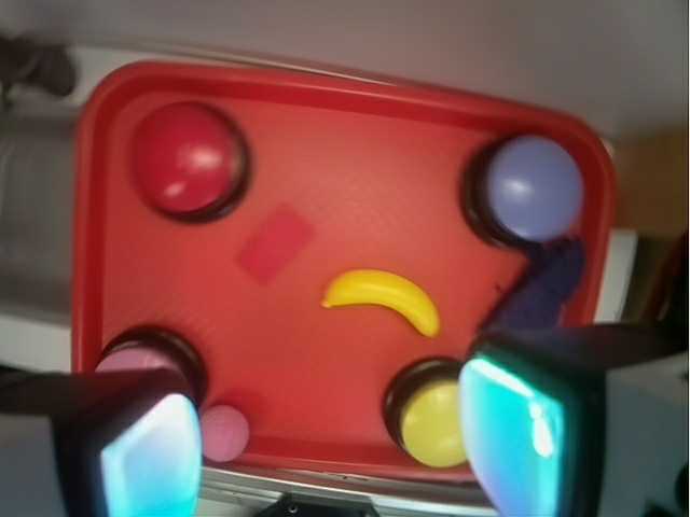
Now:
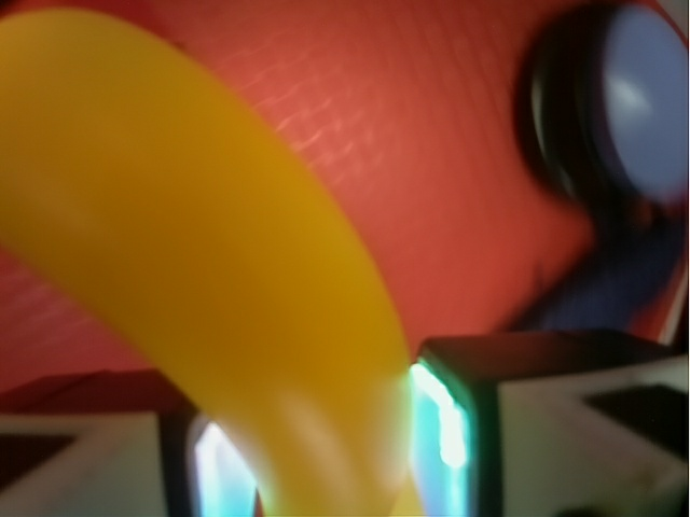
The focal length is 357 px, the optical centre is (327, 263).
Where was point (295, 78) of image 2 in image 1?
[364, 233]
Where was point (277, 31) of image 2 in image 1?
[354, 217]
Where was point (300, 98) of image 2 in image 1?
[367, 240]
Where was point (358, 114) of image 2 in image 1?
[392, 241]
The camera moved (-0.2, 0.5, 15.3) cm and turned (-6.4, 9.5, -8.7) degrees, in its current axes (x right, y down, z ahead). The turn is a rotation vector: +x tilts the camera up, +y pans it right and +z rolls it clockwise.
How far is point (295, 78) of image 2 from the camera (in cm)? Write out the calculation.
In image 1: (364, 233)
Lens distortion: small
With the camera's turn undone = (364, 233) rotated by (6.4, -9.5, 8.7) degrees = (312, 194)
Disparity in y = 194 − 78 = 116 px
Pixels from centre = 194 − 263 = -69 px
Depth = (focal length × move down − pixels from centre × move ahead) / disparity = (357 × 0.5 − (-69) × 15.3) / 116 = (178.5 − (-1055.7)) / 116 = 1234.2 / 116 = 10.6 cm
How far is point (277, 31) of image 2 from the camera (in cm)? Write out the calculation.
In image 1: (354, 217)
Lens distortion: too large to triangulate
Estimated depth ≈ 9.9 cm
